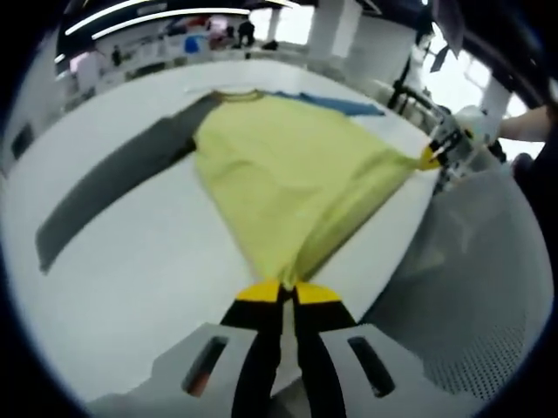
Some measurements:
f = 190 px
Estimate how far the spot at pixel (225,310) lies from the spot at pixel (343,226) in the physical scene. Estimated: 12.9 centimetres.
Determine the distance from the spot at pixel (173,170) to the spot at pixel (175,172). 0.7 centimetres or so.
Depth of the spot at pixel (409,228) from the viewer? The camera is 20.3 centimetres from the spot at pixel (409,228).
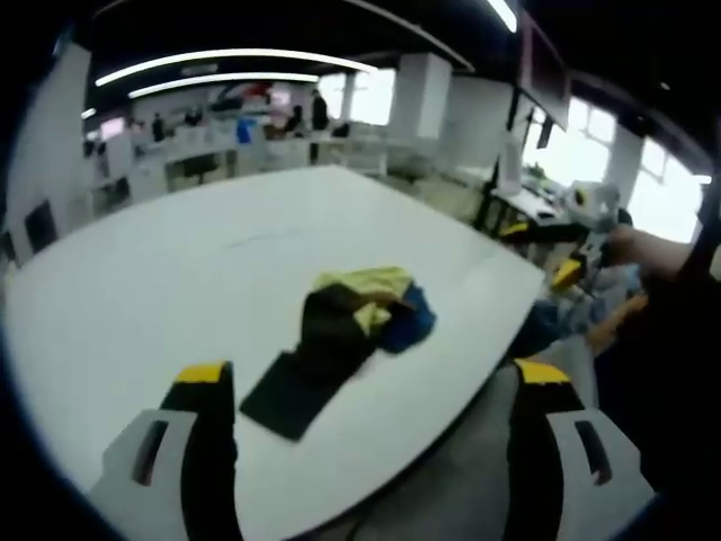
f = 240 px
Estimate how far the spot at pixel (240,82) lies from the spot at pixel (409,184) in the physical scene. Estimated: 508.8 centimetres.
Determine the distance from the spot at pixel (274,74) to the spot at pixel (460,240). 657.7 centimetres or so.
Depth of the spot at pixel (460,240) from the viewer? The camera is 71.5 centimetres from the spot at pixel (460,240).
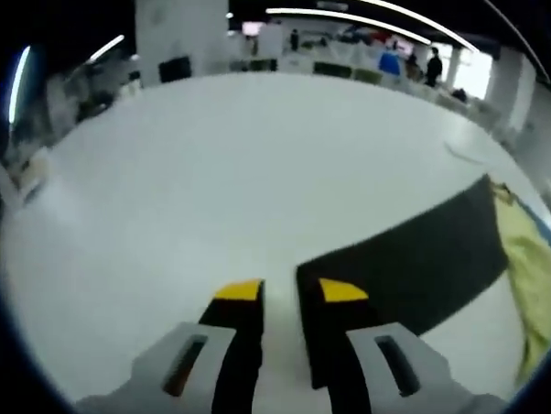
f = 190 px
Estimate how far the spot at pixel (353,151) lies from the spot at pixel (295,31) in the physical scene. Estimated: 685.6 centimetres.
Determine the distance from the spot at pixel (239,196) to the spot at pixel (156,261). 10.6 centimetres or so.
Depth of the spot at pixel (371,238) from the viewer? The camera is 15.8 centimetres from the spot at pixel (371,238).
